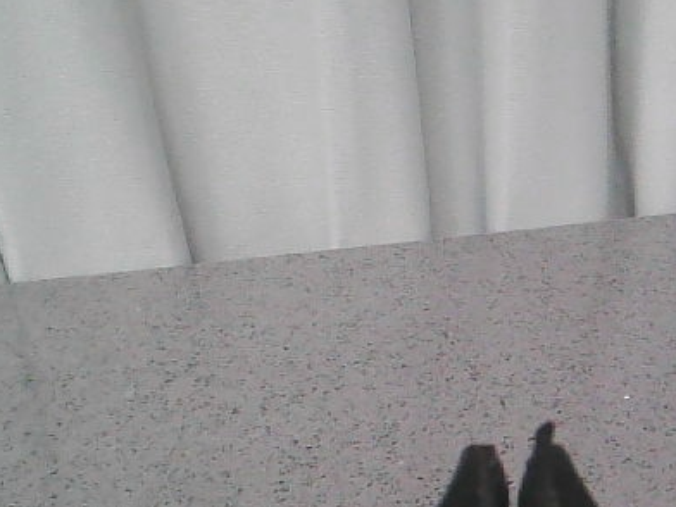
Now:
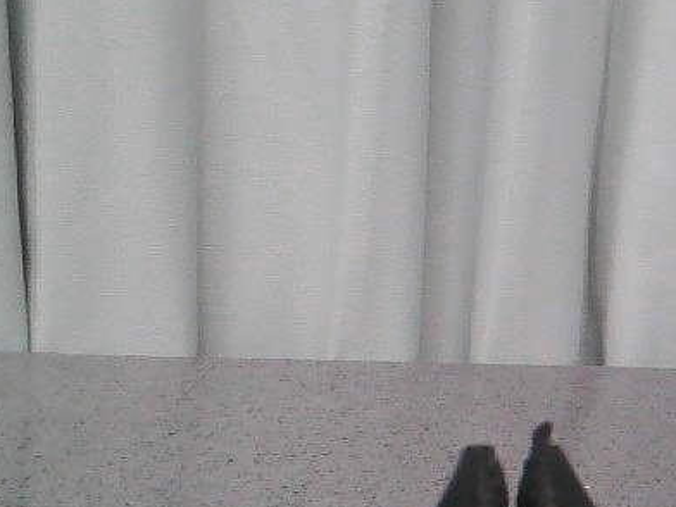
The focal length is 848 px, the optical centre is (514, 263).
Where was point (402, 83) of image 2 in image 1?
out of view
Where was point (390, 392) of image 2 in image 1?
[403, 287]
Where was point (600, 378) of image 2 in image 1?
[633, 236]
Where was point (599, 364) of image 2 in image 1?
[631, 214]
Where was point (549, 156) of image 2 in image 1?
out of view
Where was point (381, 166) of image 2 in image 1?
[354, 31]
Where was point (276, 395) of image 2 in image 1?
[279, 310]
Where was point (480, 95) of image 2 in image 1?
out of view
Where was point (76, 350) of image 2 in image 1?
[57, 274]
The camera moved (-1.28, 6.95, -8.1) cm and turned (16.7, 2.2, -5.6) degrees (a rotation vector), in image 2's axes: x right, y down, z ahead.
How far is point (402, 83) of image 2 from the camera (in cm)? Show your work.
Match in image 1: out of view, so can't triangulate
Depth by eye ≈ 57.1 cm
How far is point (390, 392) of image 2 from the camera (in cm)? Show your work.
Match in image 1: (403, 287)
Lens distortion: small
With the camera's turn undone = (403, 287) rotated by (-16.7, -2.2, 5.6) degrees = (348, 531)
Parallax in y = 531 - 392 = 139 px
Pixels from centre = 531 - 263 = 268 px
Depth = (focal length · move down - pixels from centre · move ahead) / parallax = (848 · 6.95 - 268 · (-8.1)) / 139 = (5893.6 - (-2170.8)) / 139 = 8064.4 / 139 = 58.0 cm
